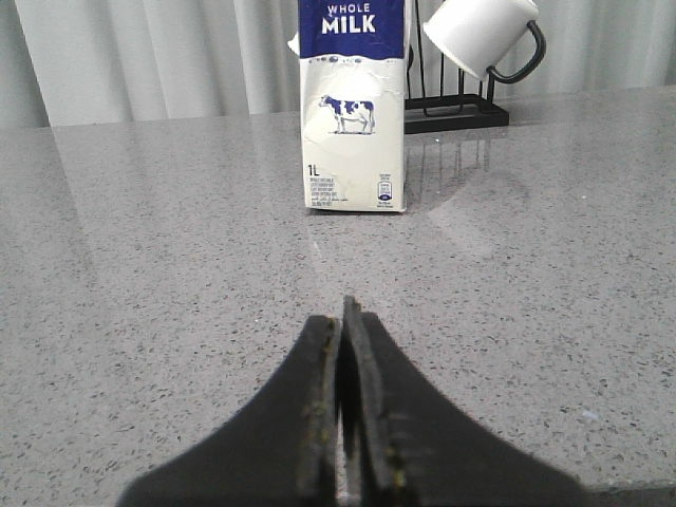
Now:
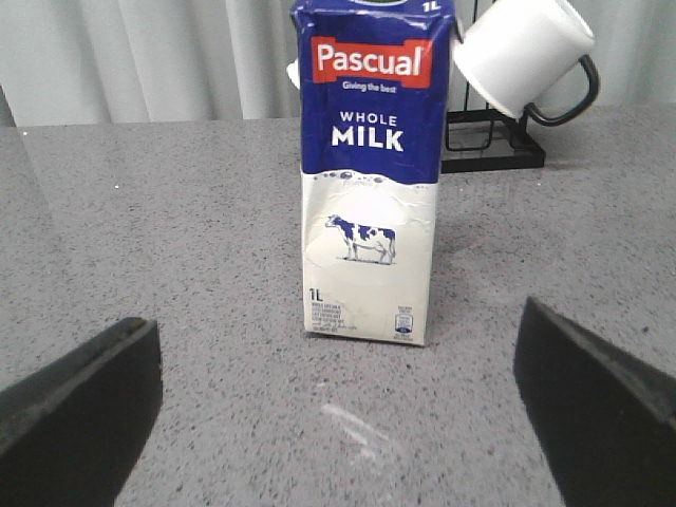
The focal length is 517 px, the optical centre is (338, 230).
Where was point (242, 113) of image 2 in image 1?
[248, 109]
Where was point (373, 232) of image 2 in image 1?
[356, 106]
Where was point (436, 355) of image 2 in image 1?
[412, 217]
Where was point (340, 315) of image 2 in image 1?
[333, 187]
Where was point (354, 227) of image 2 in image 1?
[341, 103]
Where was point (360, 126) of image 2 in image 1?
[343, 16]
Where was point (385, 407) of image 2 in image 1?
[370, 242]
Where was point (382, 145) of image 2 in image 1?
[360, 29]
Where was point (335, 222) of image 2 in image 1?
[326, 101]
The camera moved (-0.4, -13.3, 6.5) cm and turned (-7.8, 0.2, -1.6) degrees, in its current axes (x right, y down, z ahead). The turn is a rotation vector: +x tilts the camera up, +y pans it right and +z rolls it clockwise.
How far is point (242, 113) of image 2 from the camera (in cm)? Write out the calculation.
Match in image 1: (248, 109)
Lens distortion: small
With the camera's turn undone = (248, 109) rotated by (7.8, -0.2, 1.6) degrees = (247, 29)
Disparity in y = 29 - 113 = -84 px
Pixels from centre = 29 - 230 = -201 px
Depth = (focal length · move down - pixels from centre · move ahead) / disparity = (517 · (-13.3) - (-201) · 6.5) / (-84) = (-6876.1 - (-1306.5)) / (-84) = -5569.6 / (-84) = 66.3 cm
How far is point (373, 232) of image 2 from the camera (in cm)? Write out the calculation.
Match in image 1: (356, 106)
Lens distortion: small
With the camera's turn undone = (356, 106) rotated by (7.8, -0.2, 1.6) degrees = (360, 29)
Disparity in y = 29 - 232 = -203 px
Pixels from centre = 29 - 230 = -201 px
Depth = (focal length · move down - pixels from centre · move ahead) / disparity = (517 · (-13.3) - (-201) · 6.5) / (-203) = (-6876.1 - (-1306.5)) / (-203) = -5569.6 / (-203) = 27.4 cm
